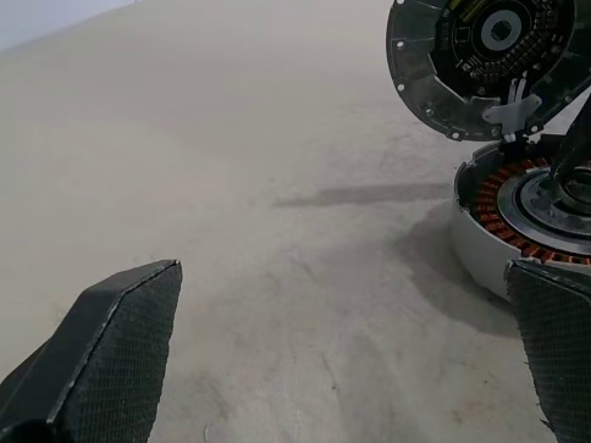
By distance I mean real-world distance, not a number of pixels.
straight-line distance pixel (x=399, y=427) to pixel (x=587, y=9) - 0.149m
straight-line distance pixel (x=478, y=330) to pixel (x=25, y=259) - 0.198m
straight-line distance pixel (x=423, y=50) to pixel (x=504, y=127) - 0.045m
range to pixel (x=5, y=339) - 0.182m
